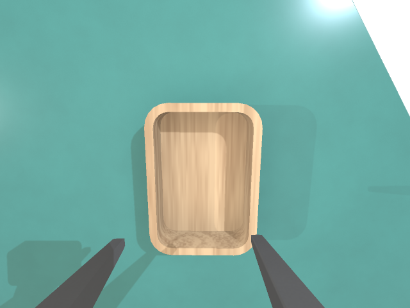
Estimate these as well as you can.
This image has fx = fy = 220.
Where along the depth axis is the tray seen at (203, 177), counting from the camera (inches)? 8.7in.
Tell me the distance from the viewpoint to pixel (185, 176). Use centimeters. 22.0cm.
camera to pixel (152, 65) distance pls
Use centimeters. 20.2cm.
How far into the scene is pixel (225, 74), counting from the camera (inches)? 8.0in.
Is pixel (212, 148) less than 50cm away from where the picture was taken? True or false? True.
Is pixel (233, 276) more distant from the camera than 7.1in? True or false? True.
